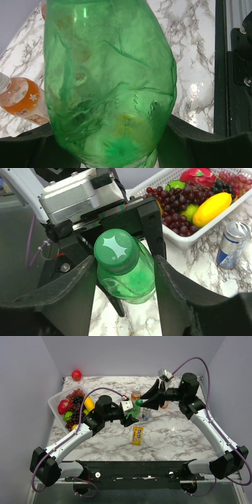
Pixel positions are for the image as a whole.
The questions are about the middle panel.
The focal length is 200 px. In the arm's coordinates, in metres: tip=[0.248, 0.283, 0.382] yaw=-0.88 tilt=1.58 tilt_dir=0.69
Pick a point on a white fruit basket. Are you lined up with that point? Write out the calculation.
White fruit basket: at (196, 239)
Spot straight below the gripper: (125, 260)
Error right in the picture ≈ 0.125 m
Error up in the picture ≈ 0.216 m
Picture right, in the arm's axes = (cos(yaw), sin(yaw)) = (cos(-0.88), sin(-0.88)) = (0.637, -0.771)
Picture up, in the arm's axes = (-sin(yaw), cos(yaw)) = (0.771, 0.637)
Move = error right × picture right + error up × picture up = 0.125 × (0.637, -0.771) + 0.216 × (0.771, 0.637) = (0.246, 0.041) m
Target = tip + move = (0.248, 0.283) + (0.246, 0.041) = (0.494, 0.324) m
Distance to move = √(0.246² + 0.041²) = 0.249 m
Lined up (within 0.02 m)? 0.249 ≥ 0.02, so no
